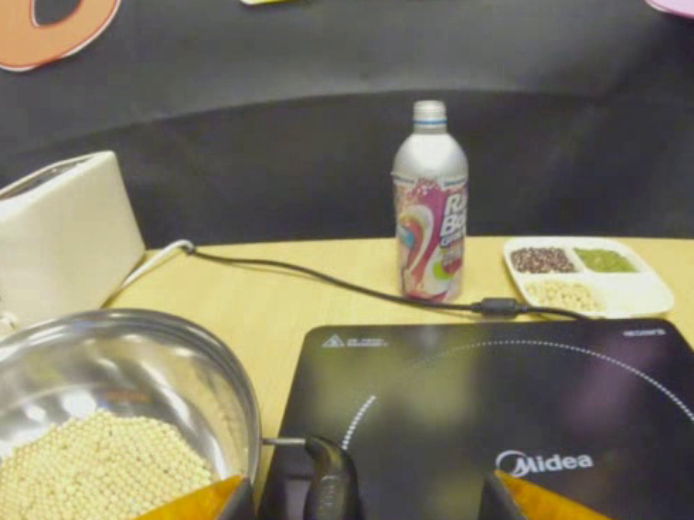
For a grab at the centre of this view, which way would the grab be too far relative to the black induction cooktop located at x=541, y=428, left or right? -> left
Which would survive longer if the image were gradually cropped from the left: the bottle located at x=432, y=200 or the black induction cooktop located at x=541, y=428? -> the black induction cooktop
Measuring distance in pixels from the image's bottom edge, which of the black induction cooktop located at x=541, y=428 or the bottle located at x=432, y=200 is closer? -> the black induction cooktop
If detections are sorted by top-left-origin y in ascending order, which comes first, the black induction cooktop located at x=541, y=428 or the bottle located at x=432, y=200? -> the bottle
